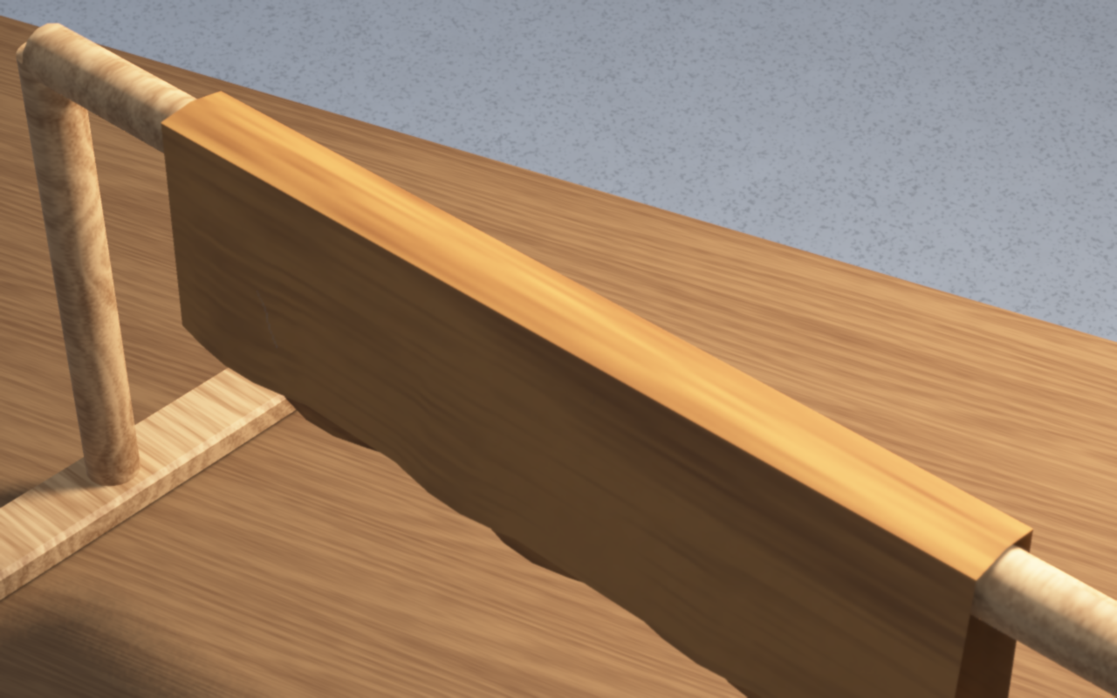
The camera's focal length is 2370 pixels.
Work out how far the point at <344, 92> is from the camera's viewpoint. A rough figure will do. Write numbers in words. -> One hundred one inches.
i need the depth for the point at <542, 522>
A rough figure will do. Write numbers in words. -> Twenty-six inches.
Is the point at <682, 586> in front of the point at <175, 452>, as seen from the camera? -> Yes.
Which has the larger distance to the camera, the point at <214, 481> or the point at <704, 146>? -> The point at <704, 146>.
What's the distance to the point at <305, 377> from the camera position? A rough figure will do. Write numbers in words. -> Twenty-eight inches.
